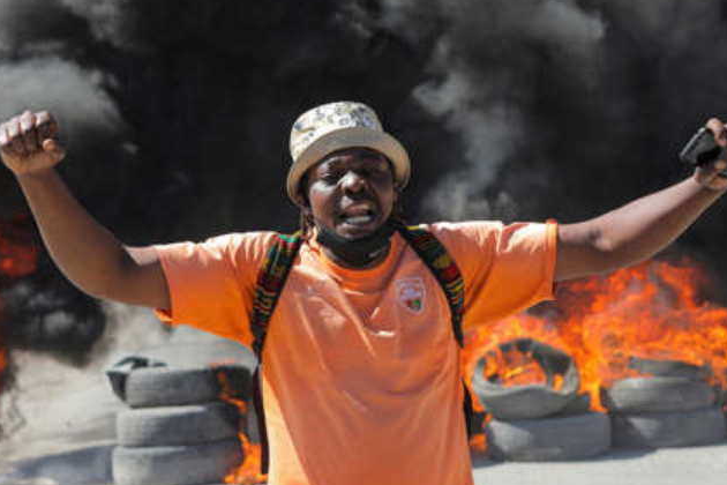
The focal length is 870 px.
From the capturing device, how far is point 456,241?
7.90ft

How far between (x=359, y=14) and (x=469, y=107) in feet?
9.33

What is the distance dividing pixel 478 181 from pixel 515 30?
291 cm

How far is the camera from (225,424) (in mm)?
9144

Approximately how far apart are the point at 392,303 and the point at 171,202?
43.6 feet

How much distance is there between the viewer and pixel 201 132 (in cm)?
1611

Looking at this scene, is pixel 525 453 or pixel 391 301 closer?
pixel 391 301

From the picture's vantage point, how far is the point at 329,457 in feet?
6.89

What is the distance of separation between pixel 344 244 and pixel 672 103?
15.0 meters

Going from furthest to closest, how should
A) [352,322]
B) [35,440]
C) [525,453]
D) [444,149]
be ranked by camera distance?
[444,149], [35,440], [525,453], [352,322]

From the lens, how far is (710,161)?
7.68 ft

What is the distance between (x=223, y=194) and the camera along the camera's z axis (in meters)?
15.8

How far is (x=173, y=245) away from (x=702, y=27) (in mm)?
15710

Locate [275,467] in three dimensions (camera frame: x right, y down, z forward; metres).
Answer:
(-0.22, 0.56, 2.18)

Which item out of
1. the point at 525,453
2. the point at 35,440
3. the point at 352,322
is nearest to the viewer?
the point at 352,322

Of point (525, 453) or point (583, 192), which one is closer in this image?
point (525, 453)

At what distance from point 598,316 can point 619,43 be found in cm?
607

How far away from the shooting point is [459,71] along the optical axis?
15220mm

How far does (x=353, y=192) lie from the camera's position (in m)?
2.27

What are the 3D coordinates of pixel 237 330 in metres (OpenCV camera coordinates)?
(-0.34, 0.24, 2.32)

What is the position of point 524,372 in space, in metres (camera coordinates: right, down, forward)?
(1.86, 1.50, 10.22)

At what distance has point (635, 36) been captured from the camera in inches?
627
